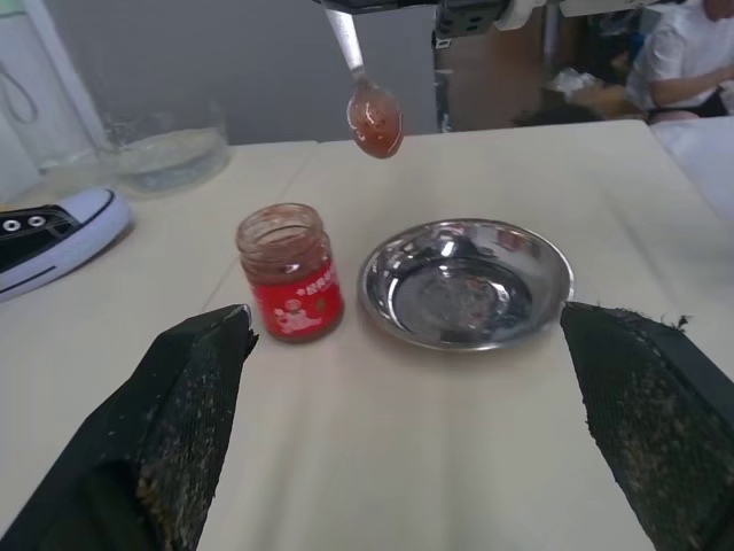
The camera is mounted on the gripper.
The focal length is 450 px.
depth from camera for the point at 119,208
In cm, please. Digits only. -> 45.7
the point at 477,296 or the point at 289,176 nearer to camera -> point at 477,296
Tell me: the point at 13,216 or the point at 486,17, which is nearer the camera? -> point at 486,17
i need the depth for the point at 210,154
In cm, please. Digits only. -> 56.8
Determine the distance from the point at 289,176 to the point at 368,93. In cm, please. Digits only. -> 33.0
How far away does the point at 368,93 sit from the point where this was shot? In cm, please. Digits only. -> 22.8
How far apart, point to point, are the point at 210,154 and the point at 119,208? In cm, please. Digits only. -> 15.0
